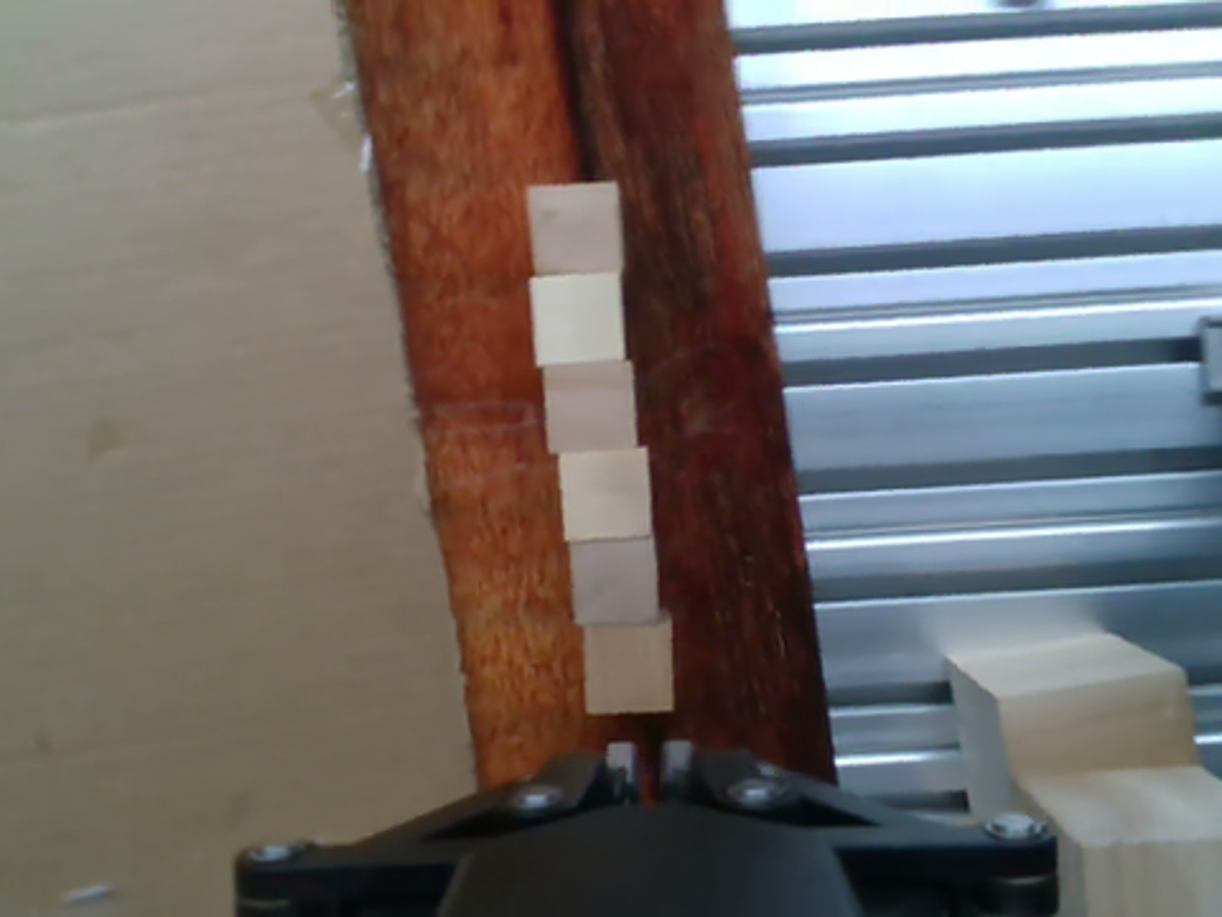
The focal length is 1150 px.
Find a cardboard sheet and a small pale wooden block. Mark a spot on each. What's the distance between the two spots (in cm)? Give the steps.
Cardboard sheet: pixel (154, 666), depth ≈ 40.1 cm
Small pale wooden block: pixel (627, 650), depth ≈ 38.4 cm
Offset in the image plane ≈ 16.5 cm
Depth offset = 40.1 − 38.4 = 1.7 cm
Total distance = √(offset in the image plane² + depth offset²) = √(16.5² + 1.7²) = 16.6 cm
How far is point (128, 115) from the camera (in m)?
0.395
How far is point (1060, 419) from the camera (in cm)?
41.9
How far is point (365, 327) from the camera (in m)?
0.402
